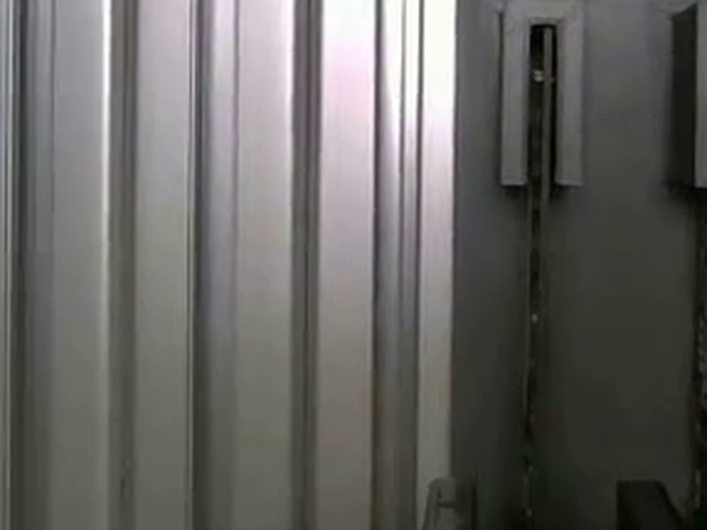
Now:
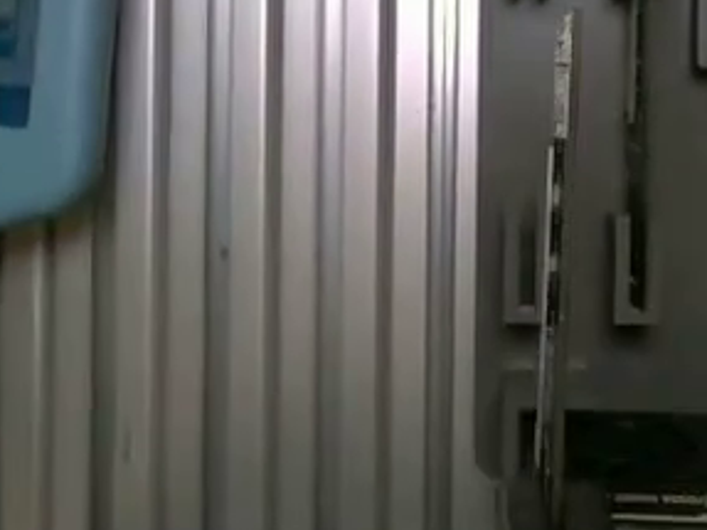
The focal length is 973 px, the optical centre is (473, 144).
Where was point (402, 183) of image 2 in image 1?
[328, 479]
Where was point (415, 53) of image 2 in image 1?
[348, 266]
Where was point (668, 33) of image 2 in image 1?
out of view
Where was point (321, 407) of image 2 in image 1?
out of view
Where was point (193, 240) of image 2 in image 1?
out of view
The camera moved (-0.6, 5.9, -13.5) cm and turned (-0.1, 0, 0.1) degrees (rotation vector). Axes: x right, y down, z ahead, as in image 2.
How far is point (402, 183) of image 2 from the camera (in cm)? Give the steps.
In image 1: (328, 479)
Lens distortion: small
Without the rotation = (328, 479) rotated by (0.1, 0, -0.1) degrees = (329, 477)
Parallax in y = 477 - 183 = 294 px
Pixels from centre = 477 - 144 = 333 px
Depth = (focal length · move down - pixels from centre · move ahead) / parallax = (973 · 5.9 - 333 · (-13.5)) / 294 = (5740.7 - (-4495.5)) / 294 = 10236.2 / 294 = 34.8 cm
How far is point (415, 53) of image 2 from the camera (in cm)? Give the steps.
In image 1: (348, 266)
Lens distortion: small
Without the rotation = (348, 266) rotated by (0.1, 0, -0.1) degrees = (348, 264)
Parallax in y = 264 - 53 = 211 px
Pixels from centre = 264 - 144 = 120 px
Depth = (focal length · move down - pixels from centre · move ahead) / parallax = (973 · 5.9 - 120 · (-13.5)) / 211 = (5740.7 - (-1620)) / 211 = 7360.7 / 211 = 34.9 cm
